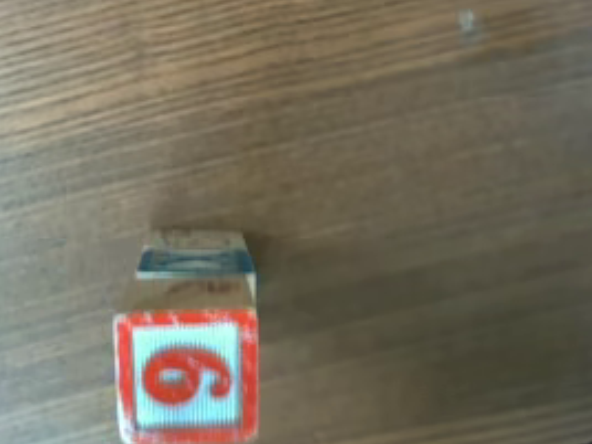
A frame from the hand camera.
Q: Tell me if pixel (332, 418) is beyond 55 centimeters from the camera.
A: nope
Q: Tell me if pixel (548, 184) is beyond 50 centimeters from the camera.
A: nope
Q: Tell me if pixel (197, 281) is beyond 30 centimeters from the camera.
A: nope
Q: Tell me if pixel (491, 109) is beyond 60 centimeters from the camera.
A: nope
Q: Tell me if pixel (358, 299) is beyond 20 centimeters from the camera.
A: yep
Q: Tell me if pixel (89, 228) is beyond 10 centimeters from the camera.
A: yep
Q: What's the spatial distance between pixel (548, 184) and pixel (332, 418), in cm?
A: approx. 10.9 centimeters
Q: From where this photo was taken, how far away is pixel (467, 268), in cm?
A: approx. 25.0 centimeters
